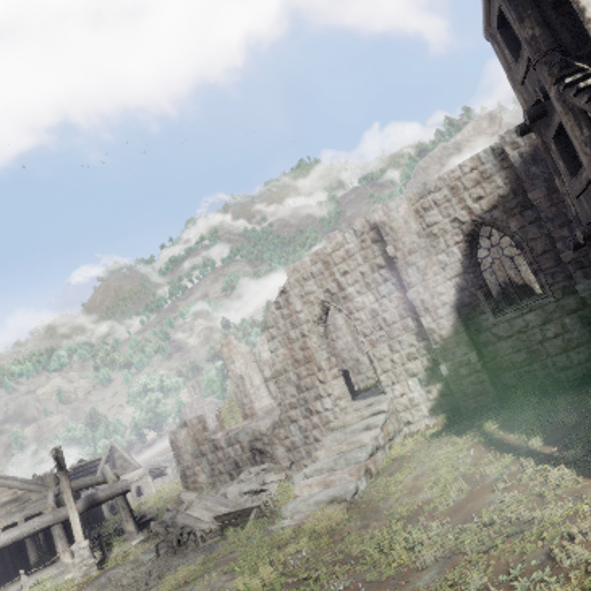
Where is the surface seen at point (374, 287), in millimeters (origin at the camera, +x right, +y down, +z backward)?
(2946, -369, -18579)

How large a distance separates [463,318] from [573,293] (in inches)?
137

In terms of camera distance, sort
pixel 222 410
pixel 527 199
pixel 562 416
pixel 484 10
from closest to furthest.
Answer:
pixel 484 10, pixel 562 416, pixel 527 199, pixel 222 410

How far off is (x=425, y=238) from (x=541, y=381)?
5.69 m

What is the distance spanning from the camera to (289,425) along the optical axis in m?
21.6

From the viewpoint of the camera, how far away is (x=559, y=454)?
11.4 meters

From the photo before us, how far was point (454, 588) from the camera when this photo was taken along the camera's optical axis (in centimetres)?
726

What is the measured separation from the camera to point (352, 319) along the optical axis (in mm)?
19250

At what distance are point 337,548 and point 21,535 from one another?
15828 mm

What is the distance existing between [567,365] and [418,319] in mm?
4858

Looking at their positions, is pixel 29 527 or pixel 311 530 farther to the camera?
pixel 29 527

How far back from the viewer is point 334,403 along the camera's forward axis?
20156 mm

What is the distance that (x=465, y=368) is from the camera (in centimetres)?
1650

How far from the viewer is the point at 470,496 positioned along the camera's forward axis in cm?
1201

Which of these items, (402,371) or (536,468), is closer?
(536,468)

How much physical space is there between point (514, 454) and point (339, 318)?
82.2 feet

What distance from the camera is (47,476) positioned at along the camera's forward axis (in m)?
26.6

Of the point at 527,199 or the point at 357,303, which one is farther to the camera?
the point at 357,303

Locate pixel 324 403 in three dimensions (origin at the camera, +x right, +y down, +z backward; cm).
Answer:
(124, 402, -2044)

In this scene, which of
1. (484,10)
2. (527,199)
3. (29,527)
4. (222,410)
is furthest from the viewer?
(222,410)

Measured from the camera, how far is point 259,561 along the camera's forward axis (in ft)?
40.7

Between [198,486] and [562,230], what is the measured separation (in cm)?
1848

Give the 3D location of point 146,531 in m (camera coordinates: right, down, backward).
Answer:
(-6.27, 10.07, -24.84)
